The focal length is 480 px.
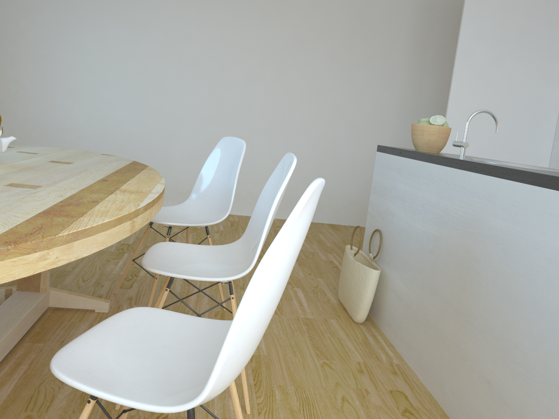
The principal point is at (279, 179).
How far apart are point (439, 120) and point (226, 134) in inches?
112

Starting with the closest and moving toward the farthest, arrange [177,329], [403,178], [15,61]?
[177,329] → [403,178] → [15,61]

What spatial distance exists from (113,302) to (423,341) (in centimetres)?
152

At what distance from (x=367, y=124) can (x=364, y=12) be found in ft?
3.78

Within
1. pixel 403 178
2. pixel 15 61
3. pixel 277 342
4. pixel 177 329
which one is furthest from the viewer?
pixel 15 61

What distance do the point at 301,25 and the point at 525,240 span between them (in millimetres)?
3917

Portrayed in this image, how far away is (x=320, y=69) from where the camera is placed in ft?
16.5

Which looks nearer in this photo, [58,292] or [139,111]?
[58,292]

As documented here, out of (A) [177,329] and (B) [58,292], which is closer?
(A) [177,329]

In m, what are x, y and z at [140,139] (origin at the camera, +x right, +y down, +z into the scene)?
(-1.41, -0.39, 4.87)

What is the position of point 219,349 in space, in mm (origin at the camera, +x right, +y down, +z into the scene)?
(-141, 403, 1143)

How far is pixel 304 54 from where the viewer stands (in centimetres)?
498

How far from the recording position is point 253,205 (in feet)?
16.8

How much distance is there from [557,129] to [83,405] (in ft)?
12.9

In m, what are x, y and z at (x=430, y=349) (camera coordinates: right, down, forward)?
(0.62, 0.70, 1.99)

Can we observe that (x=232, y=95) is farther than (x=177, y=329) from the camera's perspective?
Yes

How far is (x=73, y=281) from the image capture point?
105 inches

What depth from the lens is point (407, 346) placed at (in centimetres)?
221

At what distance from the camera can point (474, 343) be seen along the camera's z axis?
169 cm

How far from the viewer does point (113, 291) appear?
2.60 metres

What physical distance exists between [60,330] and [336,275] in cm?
187

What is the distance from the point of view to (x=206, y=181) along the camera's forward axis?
2.71 meters

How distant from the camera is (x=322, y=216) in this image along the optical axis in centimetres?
523
